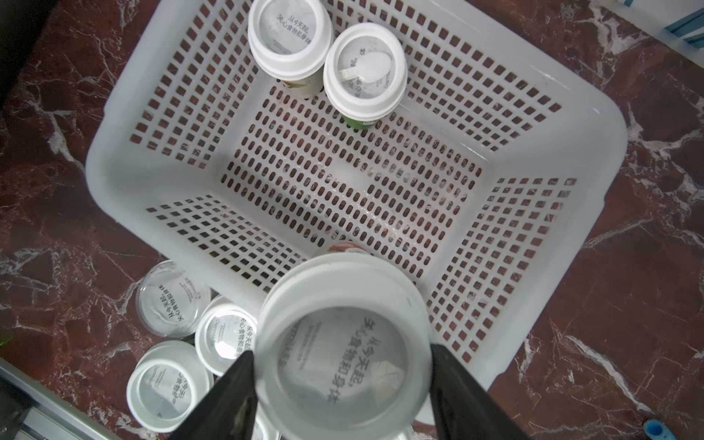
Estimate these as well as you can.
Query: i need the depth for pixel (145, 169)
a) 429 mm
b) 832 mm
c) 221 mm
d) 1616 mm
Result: c
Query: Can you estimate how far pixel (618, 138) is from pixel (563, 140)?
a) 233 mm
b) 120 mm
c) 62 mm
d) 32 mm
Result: d
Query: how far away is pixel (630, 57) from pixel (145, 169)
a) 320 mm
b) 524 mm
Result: b
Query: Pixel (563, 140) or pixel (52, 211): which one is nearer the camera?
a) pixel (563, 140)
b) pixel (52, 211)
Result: a
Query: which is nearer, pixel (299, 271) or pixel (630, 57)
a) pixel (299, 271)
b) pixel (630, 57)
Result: a
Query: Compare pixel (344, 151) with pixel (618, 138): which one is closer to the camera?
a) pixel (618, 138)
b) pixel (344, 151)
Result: a
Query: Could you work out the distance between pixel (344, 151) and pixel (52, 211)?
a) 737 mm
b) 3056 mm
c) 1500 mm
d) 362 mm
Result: d
